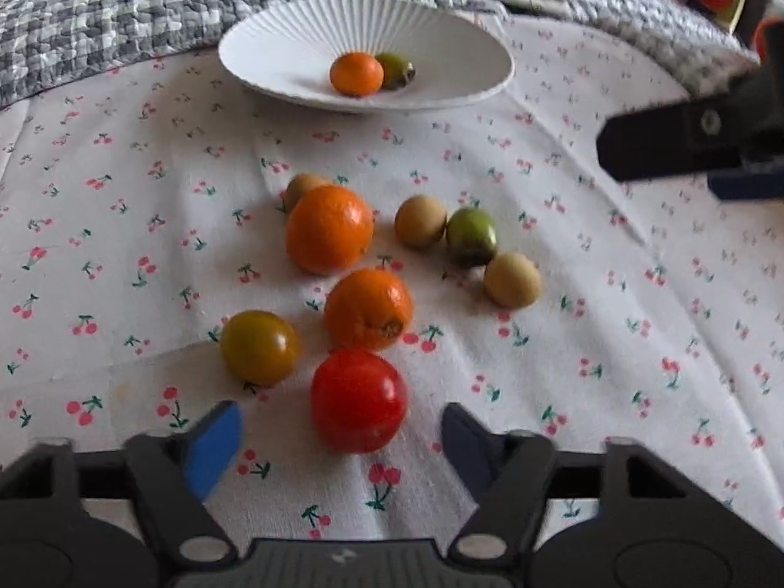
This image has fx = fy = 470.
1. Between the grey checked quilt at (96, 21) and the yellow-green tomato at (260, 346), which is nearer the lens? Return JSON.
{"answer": "yellow-green tomato"}
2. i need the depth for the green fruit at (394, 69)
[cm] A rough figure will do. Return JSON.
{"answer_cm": 31}
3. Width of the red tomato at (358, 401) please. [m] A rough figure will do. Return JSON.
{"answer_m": 0.03}
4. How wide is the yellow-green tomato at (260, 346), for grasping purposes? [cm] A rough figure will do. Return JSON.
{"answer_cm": 3}
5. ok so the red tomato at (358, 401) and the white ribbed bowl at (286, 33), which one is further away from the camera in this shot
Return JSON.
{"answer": "white ribbed bowl"}
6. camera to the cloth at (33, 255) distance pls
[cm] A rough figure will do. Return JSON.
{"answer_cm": 23}
